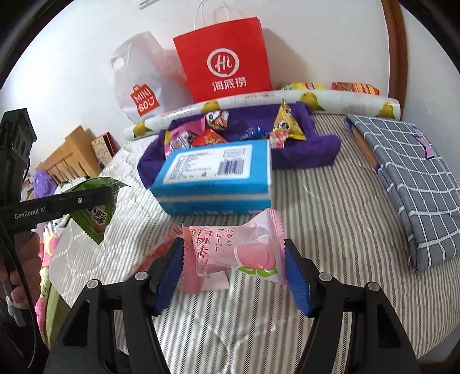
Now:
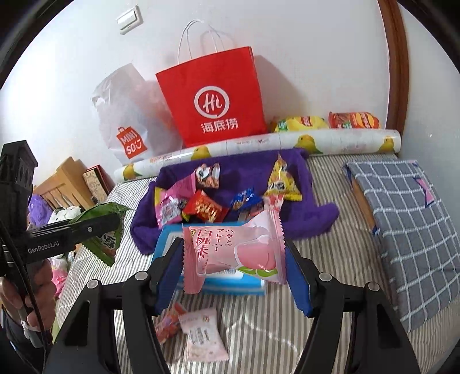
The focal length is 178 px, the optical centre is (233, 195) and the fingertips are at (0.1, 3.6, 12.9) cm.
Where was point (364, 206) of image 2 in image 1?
[365, 148]
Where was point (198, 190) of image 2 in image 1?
[207, 129]
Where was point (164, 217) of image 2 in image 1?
[172, 150]
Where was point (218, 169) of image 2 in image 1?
[227, 114]
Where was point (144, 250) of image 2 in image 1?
[148, 184]
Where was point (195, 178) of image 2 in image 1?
[204, 121]
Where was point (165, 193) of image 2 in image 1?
[176, 129]
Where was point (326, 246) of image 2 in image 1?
[331, 176]
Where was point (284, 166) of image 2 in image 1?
[288, 110]
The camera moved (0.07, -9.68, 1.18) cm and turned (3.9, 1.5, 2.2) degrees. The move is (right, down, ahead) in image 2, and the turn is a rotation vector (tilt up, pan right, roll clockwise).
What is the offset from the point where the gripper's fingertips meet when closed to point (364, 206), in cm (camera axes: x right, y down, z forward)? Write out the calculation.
Match in image 1: (365, 148)
Lens distortion: too large to triangulate
Estimated depth ≈ 25.2 cm
Right of the camera ≈ 23.3 cm
Down from the camera ≈ 1.9 cm
Offset = (right, down, depth) - fingertips = (23.3, 1.9, 25.2) - (0.1, 3.6, 12.9) = (23.2, -1.7, 12.3) cm
Is that point where the fingertips would close? no
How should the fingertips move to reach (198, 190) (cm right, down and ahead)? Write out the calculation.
Match in image 1: (207, 129)
Lens distortion: small
Without the rotation = (207, 129) rotated by (-3.9, -1.5, -2.2) degrees = (201, 143)
Parallax in y = 143 - 190 = -47 px
Pixels from centre = 143 - 195 = -52 px
Depth = (focal length · move down - pixels from centre · move ahead) / parallax = (178 · (-9.68) - (-52) · 1.18) / (-47) = (-1723.04 - (-61.36)) / (-47) = -1661.68 / (-47) = 35.4 cm
Right of the camera ≈ -7.1 cm
Down from the camera ≈ -1.1 cm
Offset = (right, down, depth) - fingertips = (-7.1, -1.1, 35.4) - (0.1, 3.6, 12.9) = (-7.2, -4.7, 22.5) cm
Is that point where the fingertips would close? no
